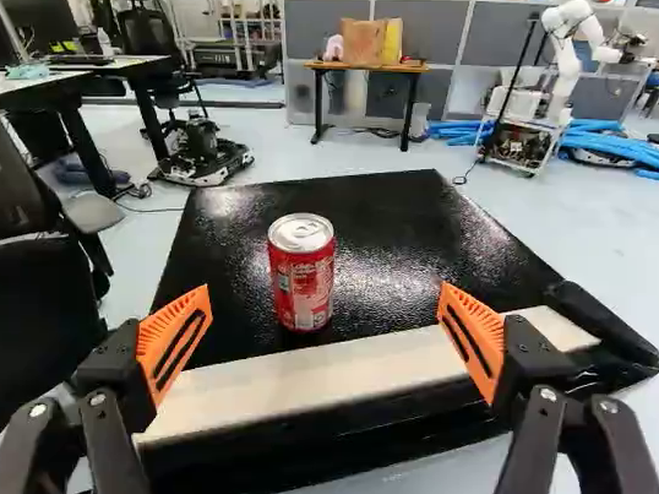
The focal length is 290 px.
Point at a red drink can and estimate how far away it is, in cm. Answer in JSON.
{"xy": [303, 278], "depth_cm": 23.8}
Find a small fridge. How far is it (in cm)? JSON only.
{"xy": [410, 211], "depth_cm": 46.0}
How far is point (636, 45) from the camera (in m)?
1.881
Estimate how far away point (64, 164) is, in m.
2.401
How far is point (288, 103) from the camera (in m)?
3.455
